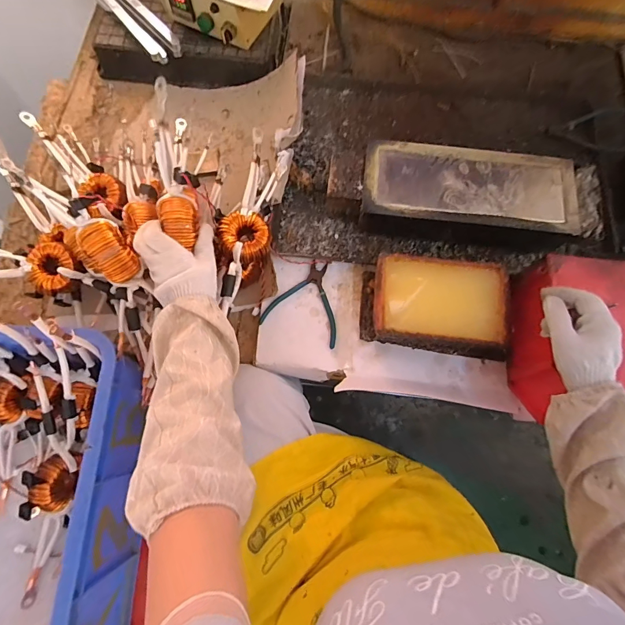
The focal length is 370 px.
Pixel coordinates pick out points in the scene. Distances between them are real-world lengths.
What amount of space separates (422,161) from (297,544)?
1.935 ft

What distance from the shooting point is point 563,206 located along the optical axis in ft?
1.901

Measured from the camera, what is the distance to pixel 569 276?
50.4 centimetres

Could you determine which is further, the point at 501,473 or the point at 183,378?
the point at 501,473

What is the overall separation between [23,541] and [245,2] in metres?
0.926

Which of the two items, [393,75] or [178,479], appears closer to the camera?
[178,479]

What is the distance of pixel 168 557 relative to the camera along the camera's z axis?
278 millimetres

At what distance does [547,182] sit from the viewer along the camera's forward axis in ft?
1.953

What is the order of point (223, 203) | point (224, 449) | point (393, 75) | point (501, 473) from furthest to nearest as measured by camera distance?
point (501, 473) → point (393, 75) → point (223, 203) → point (224, 449)

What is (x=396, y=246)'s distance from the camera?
64.2 centimetres

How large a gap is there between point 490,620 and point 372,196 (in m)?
0.515

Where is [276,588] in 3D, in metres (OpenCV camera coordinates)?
(-0.044, 0.336, 0.448)

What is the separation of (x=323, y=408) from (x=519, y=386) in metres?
0.815

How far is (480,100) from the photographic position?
757 millimetres

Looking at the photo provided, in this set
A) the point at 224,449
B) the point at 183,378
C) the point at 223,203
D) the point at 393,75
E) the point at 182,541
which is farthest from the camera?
the point at 393,75

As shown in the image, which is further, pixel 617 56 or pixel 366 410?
pixel 366 410

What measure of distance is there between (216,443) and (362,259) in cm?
38.4

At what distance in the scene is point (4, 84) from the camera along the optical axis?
1070 mm

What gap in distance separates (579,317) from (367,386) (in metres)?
0.277

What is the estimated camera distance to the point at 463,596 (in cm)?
24.9

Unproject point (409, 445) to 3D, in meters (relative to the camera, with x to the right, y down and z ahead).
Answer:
(0.336, 0.460, 1.273)

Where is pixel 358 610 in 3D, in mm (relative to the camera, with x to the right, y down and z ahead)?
(32, 205, 253)

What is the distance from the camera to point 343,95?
2.435 ft
